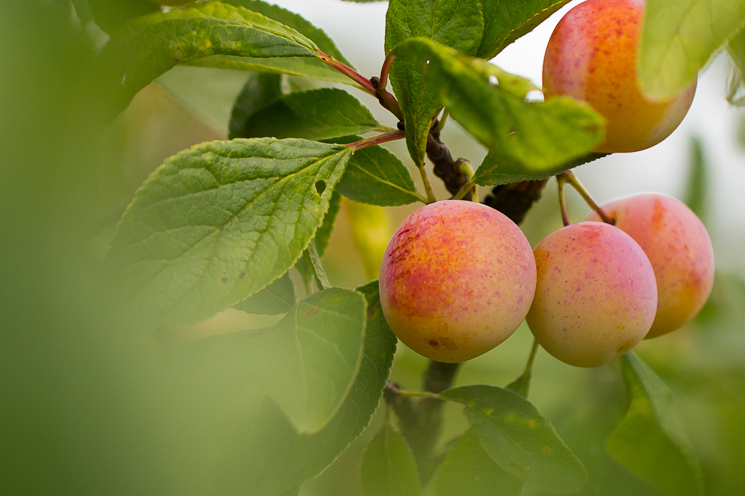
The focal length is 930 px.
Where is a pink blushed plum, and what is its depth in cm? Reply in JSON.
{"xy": [455, 280], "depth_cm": 18.0}
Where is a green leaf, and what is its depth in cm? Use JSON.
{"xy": [223, 231], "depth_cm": 18.1}
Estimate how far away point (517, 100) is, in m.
0.153
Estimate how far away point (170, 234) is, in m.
0.179
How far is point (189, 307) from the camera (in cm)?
17.3
